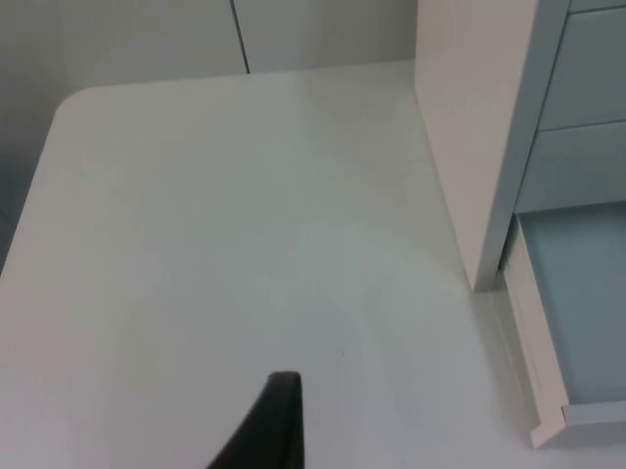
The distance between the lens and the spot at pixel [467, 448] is 41 cm.
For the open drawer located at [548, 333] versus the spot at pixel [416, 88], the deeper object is the spot at pixel [416, 88].
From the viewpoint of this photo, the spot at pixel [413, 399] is 44 cm away.
